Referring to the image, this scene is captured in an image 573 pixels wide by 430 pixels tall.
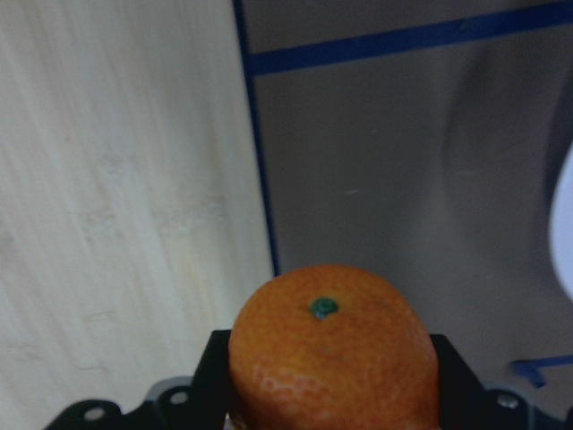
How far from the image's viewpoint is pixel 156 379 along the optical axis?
0.279m

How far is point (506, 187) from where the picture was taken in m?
0.224

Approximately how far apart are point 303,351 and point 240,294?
0.410 ft

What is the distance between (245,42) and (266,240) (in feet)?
0.344

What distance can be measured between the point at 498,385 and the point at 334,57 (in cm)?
26.2

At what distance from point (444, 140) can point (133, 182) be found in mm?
158

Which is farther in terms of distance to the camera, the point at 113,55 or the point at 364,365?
the point at 113,55

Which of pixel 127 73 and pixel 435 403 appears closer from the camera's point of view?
pixel 435 403

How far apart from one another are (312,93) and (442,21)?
6.5cm

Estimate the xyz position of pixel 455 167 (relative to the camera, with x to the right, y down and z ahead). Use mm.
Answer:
(87, -26, 218)

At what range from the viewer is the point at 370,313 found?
14.0cm

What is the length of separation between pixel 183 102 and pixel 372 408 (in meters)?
0.149

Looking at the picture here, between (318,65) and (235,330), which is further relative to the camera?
(318,65)

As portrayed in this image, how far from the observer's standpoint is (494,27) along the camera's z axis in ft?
0.608

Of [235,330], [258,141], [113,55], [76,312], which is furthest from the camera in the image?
[76,312]

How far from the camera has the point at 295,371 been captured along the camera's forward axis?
0.427 feet

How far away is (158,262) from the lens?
9.19 inches

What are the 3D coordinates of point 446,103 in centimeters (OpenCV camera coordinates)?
(7.7, -5.5, 20.2)

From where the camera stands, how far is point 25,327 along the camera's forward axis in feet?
0.831

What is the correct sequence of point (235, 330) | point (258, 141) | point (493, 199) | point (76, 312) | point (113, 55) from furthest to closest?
point (76, 312) → point (493, 199) → point (258, 141) → point (113, 55) → point (235, 330)

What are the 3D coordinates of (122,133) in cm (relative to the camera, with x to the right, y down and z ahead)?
(-7.9, -3.9, 19.6)

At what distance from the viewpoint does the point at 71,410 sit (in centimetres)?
10.2

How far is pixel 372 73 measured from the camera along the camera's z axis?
19.4 centimetres
